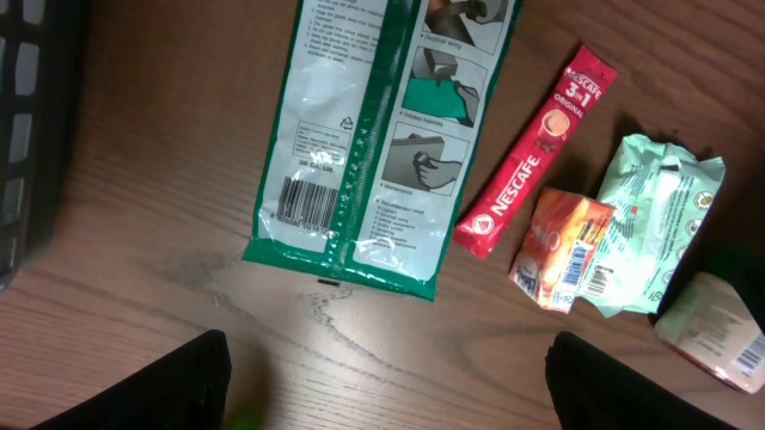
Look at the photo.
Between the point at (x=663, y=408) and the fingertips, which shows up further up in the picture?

the fingertips

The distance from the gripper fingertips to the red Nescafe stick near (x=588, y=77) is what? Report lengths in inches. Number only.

10

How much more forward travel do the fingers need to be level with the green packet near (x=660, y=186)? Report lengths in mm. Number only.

175

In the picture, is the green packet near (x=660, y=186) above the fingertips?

yes

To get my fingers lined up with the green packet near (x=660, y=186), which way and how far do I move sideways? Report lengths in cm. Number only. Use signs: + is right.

+19

